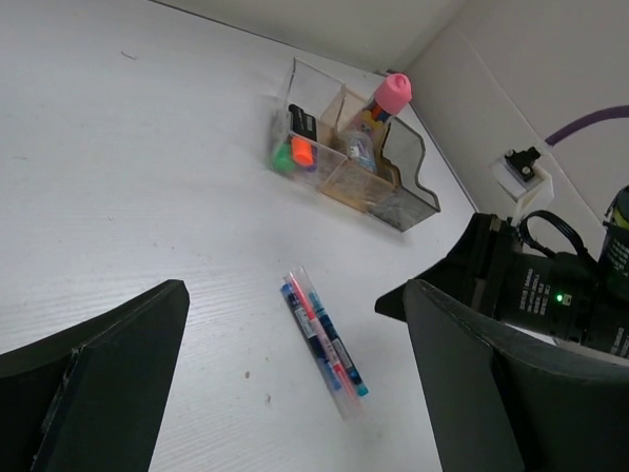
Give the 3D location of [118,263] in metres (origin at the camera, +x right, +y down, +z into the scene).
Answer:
(-0.154, 0.022, 0.321)

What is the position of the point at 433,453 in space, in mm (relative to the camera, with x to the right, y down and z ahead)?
(118, 216, 404)

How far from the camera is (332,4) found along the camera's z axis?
27.00 inches

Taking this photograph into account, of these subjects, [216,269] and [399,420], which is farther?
[399,420]

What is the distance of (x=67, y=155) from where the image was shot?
34.6 cm

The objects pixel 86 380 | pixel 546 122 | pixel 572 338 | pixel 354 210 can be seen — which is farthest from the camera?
pixel 546 122

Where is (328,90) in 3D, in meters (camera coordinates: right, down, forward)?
(0.019, -0.203, 0.576)

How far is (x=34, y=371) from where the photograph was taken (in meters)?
0.068

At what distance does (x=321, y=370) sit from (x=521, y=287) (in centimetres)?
18.9

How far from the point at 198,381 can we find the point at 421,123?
754 mm

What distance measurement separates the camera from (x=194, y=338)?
32.5 centimetres

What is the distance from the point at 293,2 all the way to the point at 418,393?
0.596m

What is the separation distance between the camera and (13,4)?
0.398m

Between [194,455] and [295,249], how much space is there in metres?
0.225

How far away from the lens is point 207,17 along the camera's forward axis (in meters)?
0.609

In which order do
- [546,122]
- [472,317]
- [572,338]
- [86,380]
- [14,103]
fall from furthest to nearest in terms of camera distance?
[546,122], [14,103], [572,338], [472,317], [86,380]

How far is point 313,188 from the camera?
522 millimetres

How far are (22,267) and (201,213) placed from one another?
15.6cm

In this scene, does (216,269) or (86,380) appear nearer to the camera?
(86,380)

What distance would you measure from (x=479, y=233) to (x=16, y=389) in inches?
11.53

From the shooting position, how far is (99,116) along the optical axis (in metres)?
0.387

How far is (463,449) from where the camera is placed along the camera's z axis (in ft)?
0.322

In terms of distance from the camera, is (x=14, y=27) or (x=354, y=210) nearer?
(x=14, y=27)
